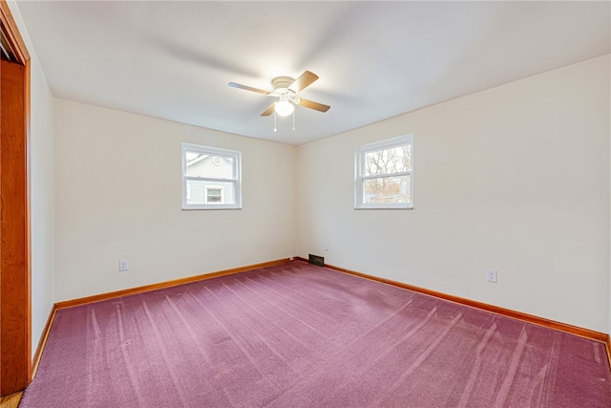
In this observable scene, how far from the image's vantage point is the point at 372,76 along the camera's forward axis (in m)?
2.31

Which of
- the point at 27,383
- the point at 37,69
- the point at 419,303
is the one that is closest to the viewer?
the point at 27,383

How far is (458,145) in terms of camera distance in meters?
2.85

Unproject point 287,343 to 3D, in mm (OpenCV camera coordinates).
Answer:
(-142, 1118, 2055)

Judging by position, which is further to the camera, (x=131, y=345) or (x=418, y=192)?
(x=418, y=192)

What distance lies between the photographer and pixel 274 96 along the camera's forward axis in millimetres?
2422

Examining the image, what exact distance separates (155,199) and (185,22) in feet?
7.96

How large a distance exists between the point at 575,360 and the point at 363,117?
117 inches

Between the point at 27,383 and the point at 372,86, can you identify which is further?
the point at 372,86

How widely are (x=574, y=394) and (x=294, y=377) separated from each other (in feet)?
5.43

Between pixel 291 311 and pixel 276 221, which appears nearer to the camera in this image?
pixel 291 311

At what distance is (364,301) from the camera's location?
9.56ft

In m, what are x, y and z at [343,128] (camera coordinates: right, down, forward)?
(0.57, -1.15, 3.89)

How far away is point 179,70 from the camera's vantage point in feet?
7.15

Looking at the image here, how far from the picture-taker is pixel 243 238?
428cm

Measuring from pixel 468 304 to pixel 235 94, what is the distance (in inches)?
131

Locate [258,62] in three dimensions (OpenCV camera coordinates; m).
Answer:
(-0.38, -1.14, 2.06)

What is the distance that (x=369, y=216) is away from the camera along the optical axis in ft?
12.4

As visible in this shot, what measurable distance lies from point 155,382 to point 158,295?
1.72 m

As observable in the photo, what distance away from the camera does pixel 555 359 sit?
5.94ft

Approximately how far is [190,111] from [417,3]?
2641mm

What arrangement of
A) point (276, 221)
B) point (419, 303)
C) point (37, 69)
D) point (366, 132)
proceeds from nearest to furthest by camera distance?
point (37, 69) < point (419, 303) < point (366, 132) < point (276, 221)

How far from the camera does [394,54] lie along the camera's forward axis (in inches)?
77.8
